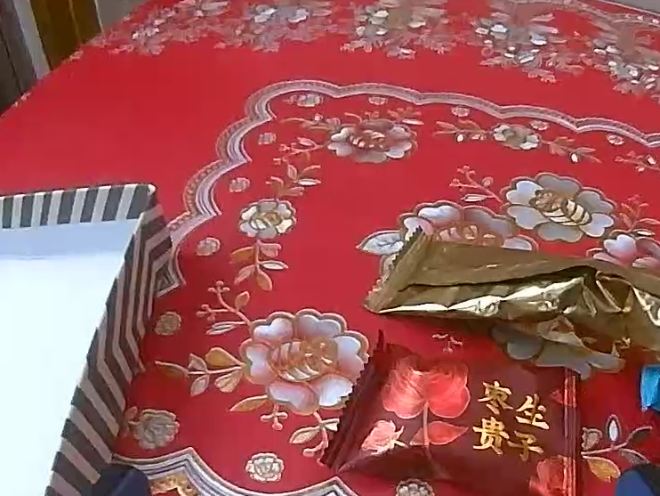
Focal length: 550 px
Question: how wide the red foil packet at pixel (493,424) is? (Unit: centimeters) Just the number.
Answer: 4.0

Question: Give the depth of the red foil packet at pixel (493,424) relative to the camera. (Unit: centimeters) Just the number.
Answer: 16.4

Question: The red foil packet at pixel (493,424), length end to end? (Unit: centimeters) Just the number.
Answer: 7.7

